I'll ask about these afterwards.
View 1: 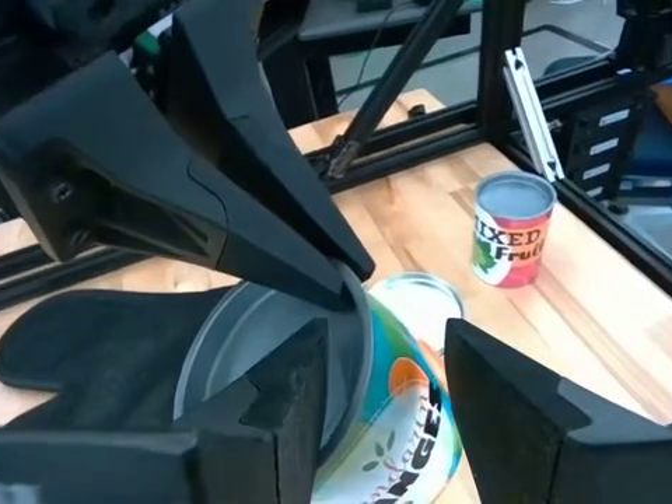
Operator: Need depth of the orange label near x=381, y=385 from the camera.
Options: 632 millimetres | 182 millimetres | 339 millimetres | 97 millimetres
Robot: 97 millimetres
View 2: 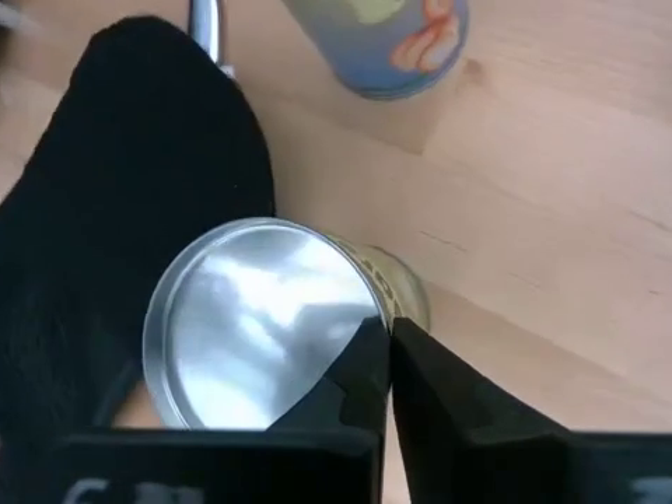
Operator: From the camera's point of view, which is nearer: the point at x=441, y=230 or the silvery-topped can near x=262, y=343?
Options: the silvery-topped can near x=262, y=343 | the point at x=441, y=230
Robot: the silvery-topped can near x=262, y=343
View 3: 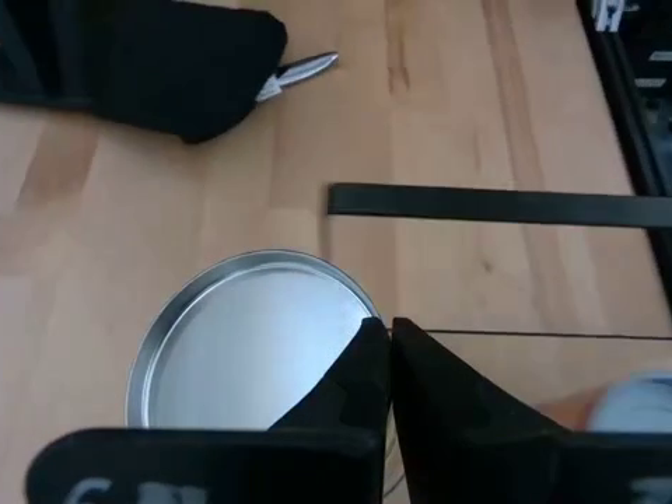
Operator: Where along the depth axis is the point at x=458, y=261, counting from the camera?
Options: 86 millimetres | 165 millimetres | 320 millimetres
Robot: 320 millimetres
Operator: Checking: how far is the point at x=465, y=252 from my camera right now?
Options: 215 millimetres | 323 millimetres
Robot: 323 millimetres
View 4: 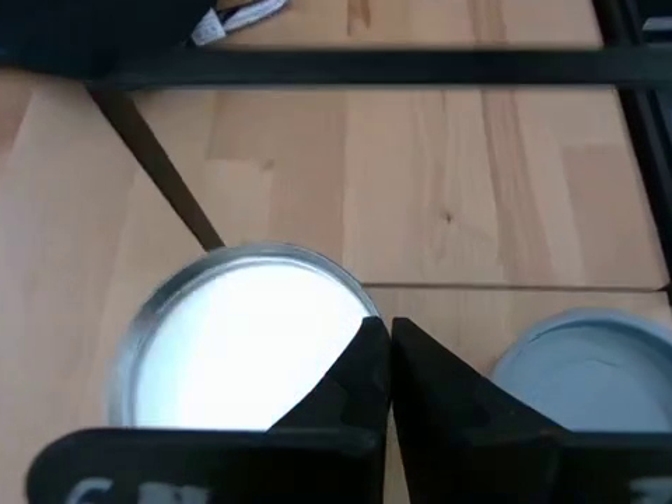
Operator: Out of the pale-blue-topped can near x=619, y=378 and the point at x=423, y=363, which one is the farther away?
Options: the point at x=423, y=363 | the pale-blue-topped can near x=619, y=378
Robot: the pale-blue-topped can near x=619, y=378
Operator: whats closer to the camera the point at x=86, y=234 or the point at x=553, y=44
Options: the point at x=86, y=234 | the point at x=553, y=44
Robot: the point at x=86, y=234
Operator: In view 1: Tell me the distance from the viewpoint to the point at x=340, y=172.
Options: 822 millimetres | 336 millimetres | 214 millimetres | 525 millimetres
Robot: 525 millimetres
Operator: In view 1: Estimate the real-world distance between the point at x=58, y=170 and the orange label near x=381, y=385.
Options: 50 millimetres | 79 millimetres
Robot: 79 millimetres
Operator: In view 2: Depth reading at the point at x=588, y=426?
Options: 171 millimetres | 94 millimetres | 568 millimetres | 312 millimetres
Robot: 171 millimetres
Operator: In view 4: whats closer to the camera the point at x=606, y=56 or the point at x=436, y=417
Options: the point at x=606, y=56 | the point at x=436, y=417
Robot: the point at x=436, y=417
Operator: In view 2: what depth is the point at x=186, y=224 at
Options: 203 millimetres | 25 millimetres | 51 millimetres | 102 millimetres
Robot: 203 millimetres
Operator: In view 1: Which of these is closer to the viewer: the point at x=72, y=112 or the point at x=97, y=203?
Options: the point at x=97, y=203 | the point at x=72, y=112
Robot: the point at x=72, y=112
